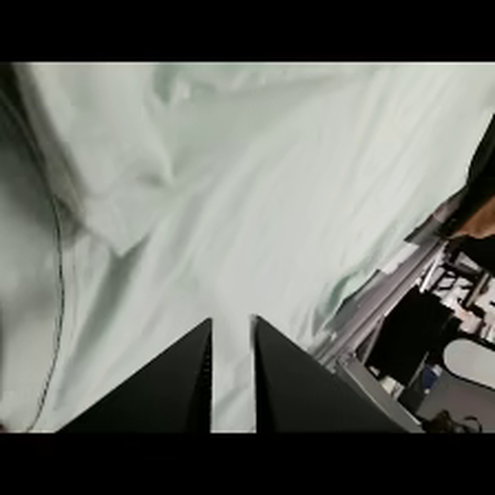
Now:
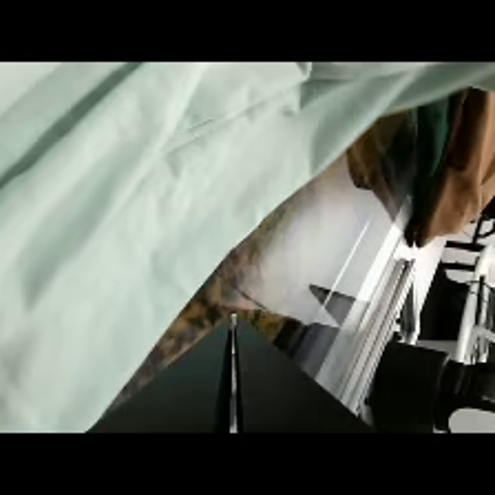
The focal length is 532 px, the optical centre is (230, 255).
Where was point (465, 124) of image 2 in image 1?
out of view
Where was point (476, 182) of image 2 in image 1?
out of view
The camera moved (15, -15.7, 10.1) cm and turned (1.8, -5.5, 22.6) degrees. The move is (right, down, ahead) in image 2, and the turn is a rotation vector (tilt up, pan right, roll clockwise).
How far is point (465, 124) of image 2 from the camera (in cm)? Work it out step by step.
Same point in image 1: out of view, so can't triangulate
Depth by eye ≈ 64.0 cm
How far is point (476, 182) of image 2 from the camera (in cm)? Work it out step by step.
Same point in image 1: out of view, so can't triangulate
Depth by eye ≈ 70.3 cm
